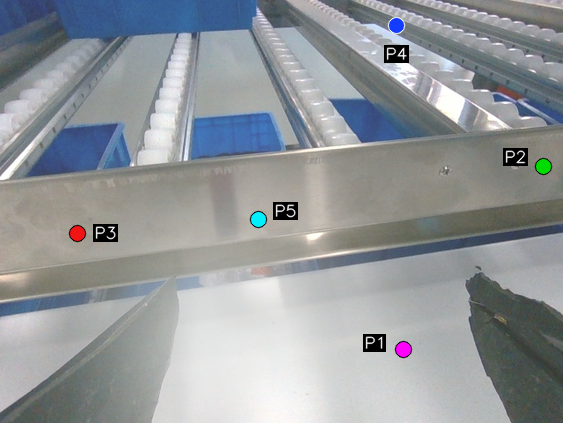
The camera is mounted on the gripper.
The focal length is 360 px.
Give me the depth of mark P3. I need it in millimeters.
215 mm
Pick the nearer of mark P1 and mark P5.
mark P5
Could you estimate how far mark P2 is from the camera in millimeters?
257 mm
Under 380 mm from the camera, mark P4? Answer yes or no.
no
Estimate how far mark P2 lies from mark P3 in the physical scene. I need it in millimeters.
321 mm
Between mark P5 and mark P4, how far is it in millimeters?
730 mm
